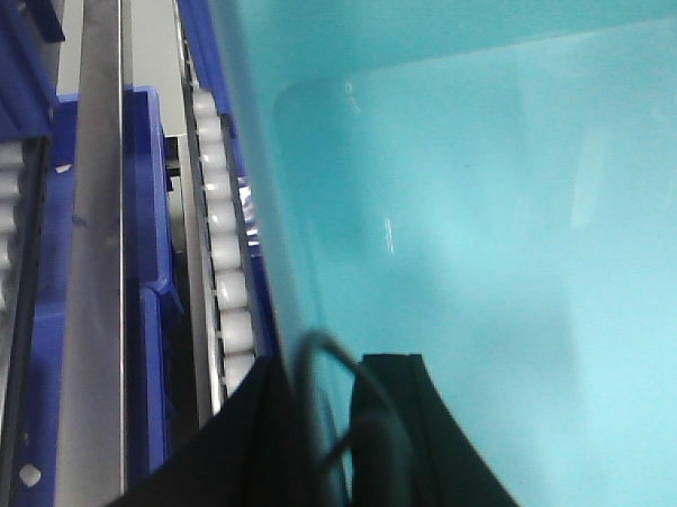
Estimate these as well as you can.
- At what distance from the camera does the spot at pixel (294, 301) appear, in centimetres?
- 15.3 centimetres
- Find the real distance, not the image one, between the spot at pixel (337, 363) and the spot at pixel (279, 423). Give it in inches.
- 4.6 inches
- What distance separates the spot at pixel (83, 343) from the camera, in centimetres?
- 33.8 centimetres
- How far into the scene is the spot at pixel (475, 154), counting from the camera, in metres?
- 0.215 metres
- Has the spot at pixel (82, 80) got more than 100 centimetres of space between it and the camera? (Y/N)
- N
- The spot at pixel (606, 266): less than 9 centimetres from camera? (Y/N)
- N
